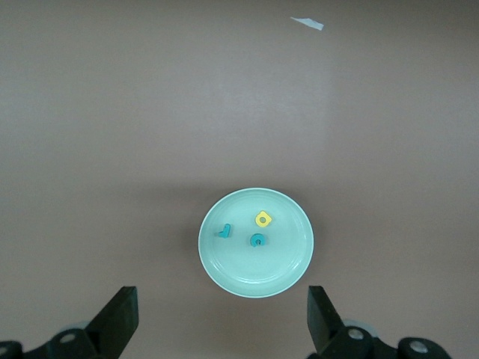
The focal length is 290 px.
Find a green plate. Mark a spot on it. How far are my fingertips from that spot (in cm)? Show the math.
Where the fingertips would meet: pixel (223, 292), depth ≈ 16.4 cm
Green plate: pixel (250, 267), depth ≈ 52.2 cm
Ahead = object depth - fingertip depth = 52.2 - 16.4 = 35.8 cm
Right of the fingertips ≈ 2.6 cm
Down from the fingertips ≈ 9.0 cm
Distance = √(ahead² + right² + down²) = √(35.8² + 2.6² + 9.0²) = 37.0 cm
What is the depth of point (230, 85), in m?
0.480
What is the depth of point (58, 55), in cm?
46.8
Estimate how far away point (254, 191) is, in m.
0.485
